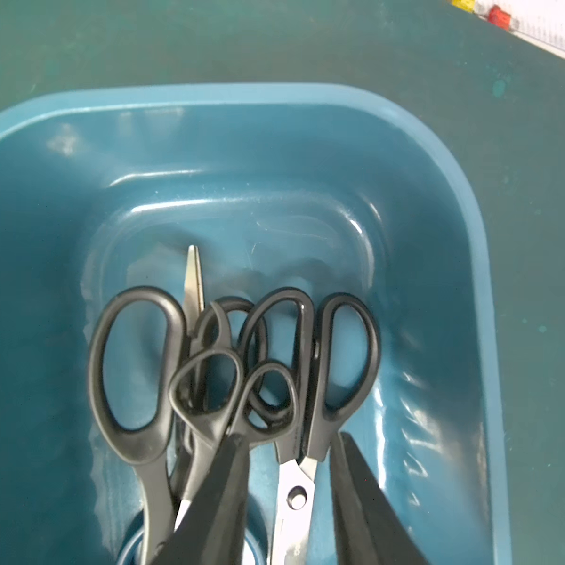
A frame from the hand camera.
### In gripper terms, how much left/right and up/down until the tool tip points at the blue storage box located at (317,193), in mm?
16 mm to the right; 54 mm up

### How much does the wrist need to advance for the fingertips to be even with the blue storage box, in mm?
96 mm

